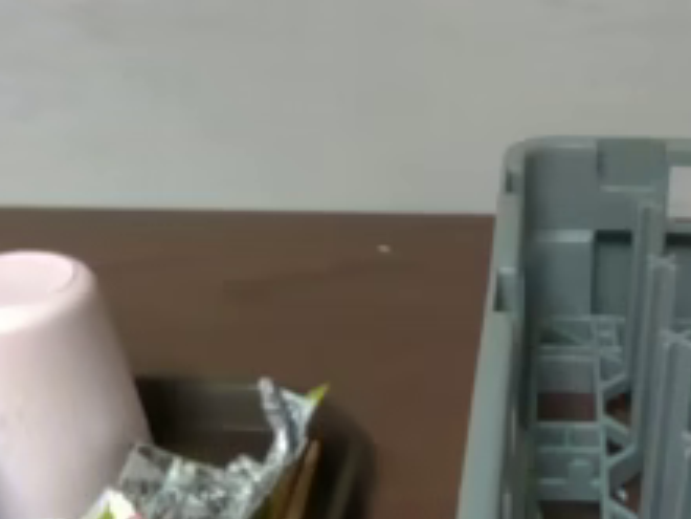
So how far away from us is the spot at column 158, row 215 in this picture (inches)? about 25.3 inches
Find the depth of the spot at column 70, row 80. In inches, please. about 24.6 inches
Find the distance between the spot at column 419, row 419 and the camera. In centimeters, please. about 42.9 centimeters
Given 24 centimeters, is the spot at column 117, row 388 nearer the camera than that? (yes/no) no
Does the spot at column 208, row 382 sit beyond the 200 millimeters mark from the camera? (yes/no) yes
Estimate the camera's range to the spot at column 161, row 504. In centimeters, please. about 33.6 centimeters
